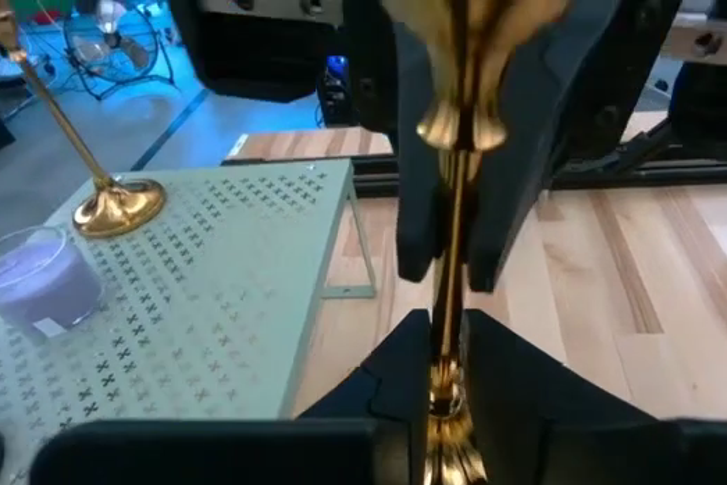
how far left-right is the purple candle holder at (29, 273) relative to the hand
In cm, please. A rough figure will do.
Left by 22 centimeters.
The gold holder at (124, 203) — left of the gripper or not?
Yep.
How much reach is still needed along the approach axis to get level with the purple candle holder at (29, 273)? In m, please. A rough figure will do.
0.13 meters.
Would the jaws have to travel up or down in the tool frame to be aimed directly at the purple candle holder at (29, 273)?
Down.
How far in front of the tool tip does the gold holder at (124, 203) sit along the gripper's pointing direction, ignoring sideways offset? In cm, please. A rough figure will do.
23 centimeters.
